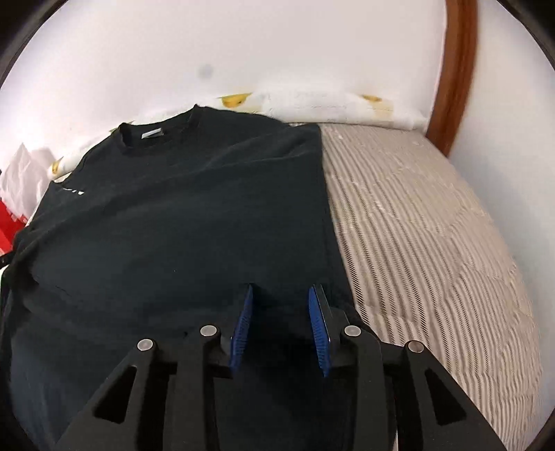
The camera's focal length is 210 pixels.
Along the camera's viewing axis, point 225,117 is 0.266m out.
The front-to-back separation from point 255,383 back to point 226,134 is 0.159m.
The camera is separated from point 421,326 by 0.114m.
